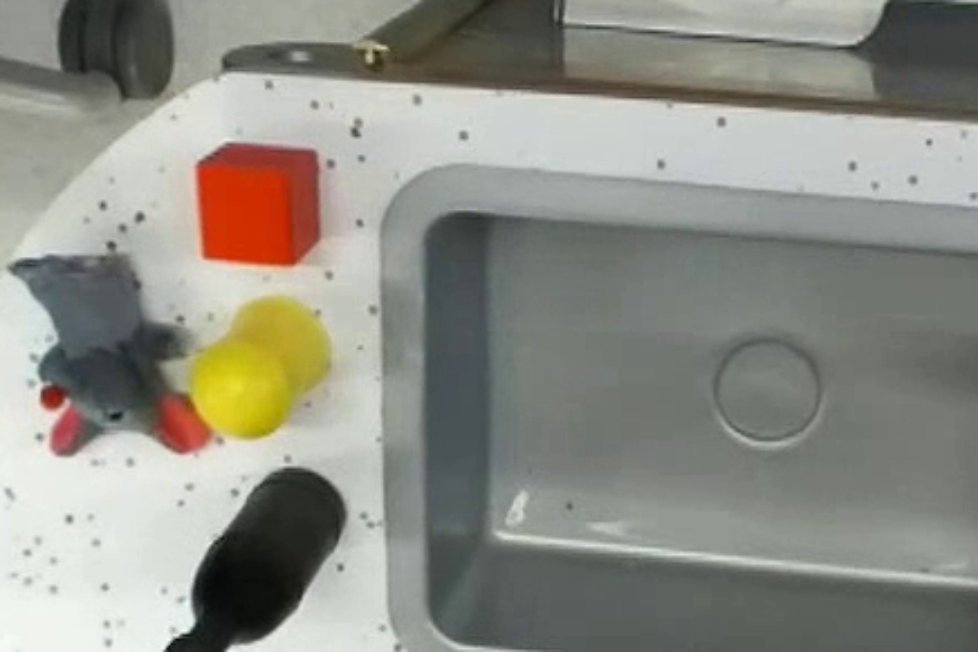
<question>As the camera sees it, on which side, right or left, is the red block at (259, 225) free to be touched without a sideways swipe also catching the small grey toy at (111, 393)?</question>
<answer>right</answer>
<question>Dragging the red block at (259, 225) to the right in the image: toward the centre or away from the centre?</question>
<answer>toward the centre</answer>
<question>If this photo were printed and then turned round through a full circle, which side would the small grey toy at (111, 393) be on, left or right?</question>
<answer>left</answer>
